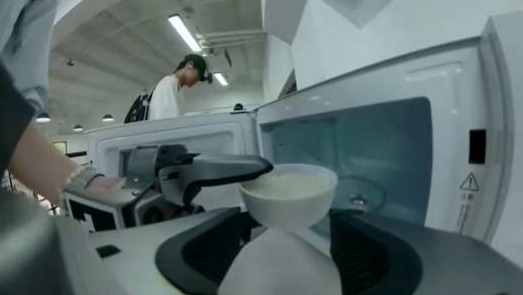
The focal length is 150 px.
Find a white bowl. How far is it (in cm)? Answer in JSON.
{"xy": [290, 198], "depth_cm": 10.4}
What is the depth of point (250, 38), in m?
2.457
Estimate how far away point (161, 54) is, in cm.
272.7
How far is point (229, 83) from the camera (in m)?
4.288
